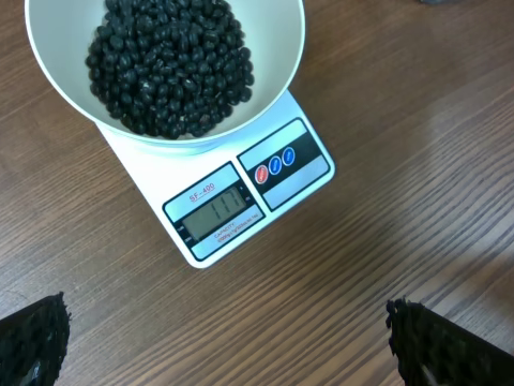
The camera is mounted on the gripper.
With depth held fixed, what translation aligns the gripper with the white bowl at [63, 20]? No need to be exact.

Left 12 cm, up 7 cm

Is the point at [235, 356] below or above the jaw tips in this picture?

Below

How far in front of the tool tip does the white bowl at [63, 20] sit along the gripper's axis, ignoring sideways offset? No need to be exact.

19 cm

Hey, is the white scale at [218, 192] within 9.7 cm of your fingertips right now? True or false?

False

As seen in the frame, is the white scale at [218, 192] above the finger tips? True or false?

True

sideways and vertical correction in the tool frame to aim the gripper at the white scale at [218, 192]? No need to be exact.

Left 1 cm, down 5 cm

